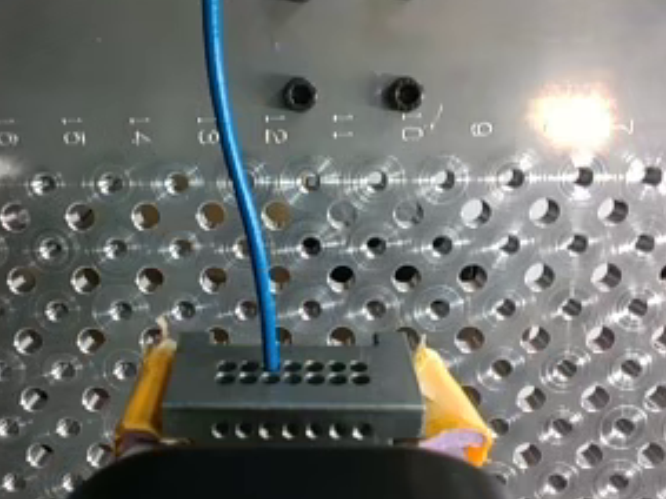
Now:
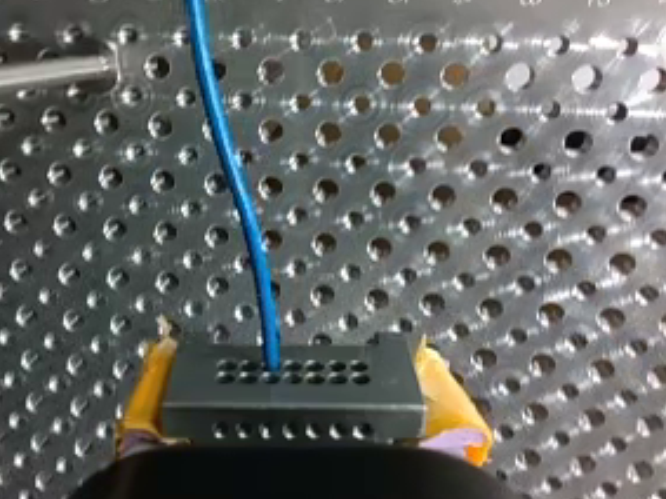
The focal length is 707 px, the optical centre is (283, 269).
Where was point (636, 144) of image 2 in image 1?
[340, 276]
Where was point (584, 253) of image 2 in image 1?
hidden
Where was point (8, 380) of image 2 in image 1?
out of view
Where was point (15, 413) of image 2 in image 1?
out of view
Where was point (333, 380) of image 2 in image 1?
on the gripper
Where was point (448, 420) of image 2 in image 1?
on the gripper
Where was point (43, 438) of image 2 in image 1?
out of view
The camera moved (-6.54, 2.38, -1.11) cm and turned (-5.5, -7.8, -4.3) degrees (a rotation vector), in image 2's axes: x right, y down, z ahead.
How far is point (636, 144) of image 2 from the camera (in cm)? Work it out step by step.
Match in image 1: (340, 276)
Lens distortion: small
With the camera's turn undone = (340, 276) rotated by (5.5, 7.8, 4.3) degrees = (441, 215)
Parallax in x = 441 − 636 = -195 px
Pixels from centre = 441 − 283 = 158 px
Depth = (focal length × move right − pixels from centre × move ahead) / parallax = (707 × (-6.54) − 158 × (-1.11)) / (-195) = (-4623.78 − (-175.38)) / (-195) = -4448.4 / (-195) = 22.8 cm
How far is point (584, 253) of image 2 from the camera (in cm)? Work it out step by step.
Match in image 1: hidden, so can't triangulate
Depth ≈ 24.0 cm
